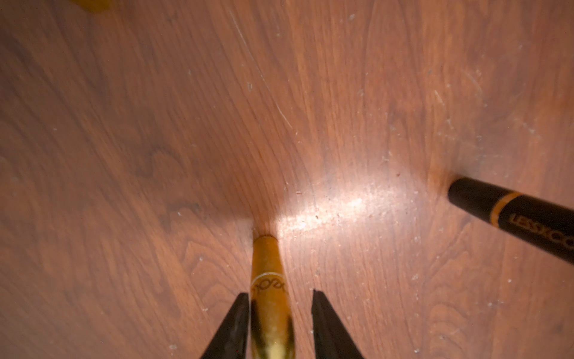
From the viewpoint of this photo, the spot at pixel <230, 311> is 8.0 centimeters away.
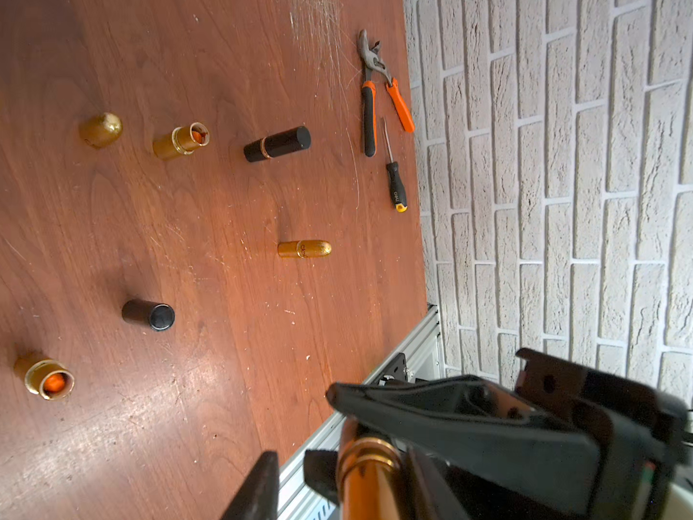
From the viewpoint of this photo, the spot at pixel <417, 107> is 73.4 centimeters away.
